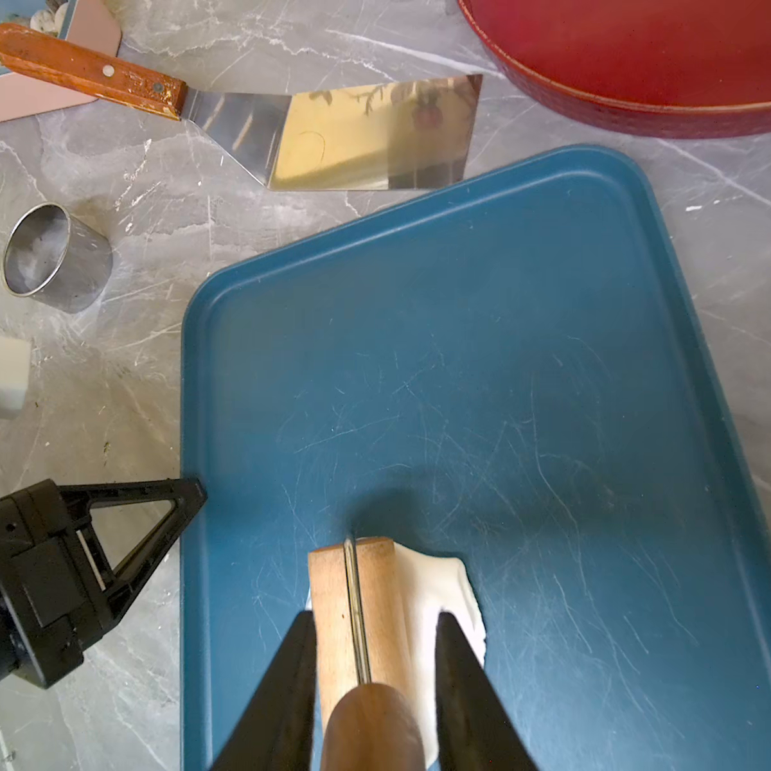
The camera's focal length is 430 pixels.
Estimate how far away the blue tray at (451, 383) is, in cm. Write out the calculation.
Actual size ≈ 26.5 cm
Opposite edges: (182, 458), (742, 458)
Apparent size = 742 − 182 = 560 px
Depth = focal length × actual size ÷ apparent size = 430 × 26.5 ÷ 560 = 20.3 cm
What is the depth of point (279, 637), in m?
0.214
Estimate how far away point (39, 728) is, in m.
0.252
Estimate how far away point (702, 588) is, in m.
0.166
